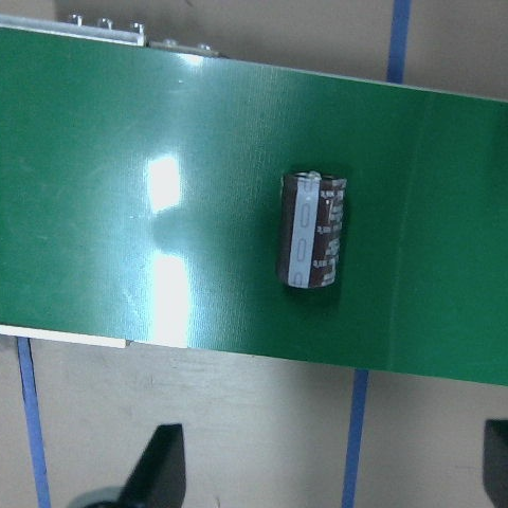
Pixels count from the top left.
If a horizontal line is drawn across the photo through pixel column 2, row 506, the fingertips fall above it.
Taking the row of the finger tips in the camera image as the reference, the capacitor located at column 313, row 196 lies above it.
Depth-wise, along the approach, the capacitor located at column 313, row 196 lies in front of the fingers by 7.8 cm.
